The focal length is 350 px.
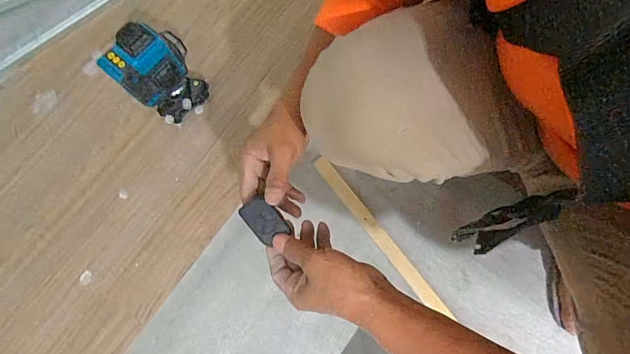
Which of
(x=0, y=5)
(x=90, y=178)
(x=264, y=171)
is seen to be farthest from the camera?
(x=0, y=5)

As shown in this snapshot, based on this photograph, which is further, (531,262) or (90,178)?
(90,178)

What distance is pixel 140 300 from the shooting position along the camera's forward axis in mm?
640

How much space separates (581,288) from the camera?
13.68 inches

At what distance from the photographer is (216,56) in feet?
2.435

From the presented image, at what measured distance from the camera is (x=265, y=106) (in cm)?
73.0

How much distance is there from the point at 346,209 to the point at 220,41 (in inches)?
17.58

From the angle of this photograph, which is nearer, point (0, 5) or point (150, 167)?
point (150, 167)

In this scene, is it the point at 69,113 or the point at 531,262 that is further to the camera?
the point at 69,113

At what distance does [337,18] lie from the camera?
399mm

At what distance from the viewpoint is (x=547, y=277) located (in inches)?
23.82

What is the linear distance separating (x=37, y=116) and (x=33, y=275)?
322mm

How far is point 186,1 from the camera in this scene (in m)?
0.776

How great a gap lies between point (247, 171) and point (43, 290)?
0.538 m

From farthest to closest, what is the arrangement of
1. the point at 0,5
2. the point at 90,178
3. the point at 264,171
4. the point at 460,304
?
the point at 0,5, the point at 90,178, the point at 460,304, the point at 264,171

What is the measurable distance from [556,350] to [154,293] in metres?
0.693

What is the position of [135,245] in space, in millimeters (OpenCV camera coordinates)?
(-338, 129, 665)

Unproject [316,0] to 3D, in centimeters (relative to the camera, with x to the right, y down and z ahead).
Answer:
(0.3, -38.4, 76.9)

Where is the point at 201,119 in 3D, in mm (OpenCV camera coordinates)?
(-231, -117, 719)

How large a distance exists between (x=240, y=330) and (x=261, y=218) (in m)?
0.321

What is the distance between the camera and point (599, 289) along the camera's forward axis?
0.337 m

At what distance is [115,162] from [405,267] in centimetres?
59.2

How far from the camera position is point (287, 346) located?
2.009 ft
